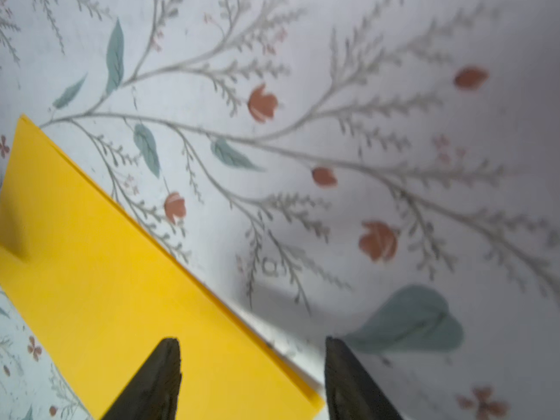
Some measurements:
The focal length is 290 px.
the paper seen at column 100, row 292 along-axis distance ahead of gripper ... 47 millimetres
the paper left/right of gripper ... left
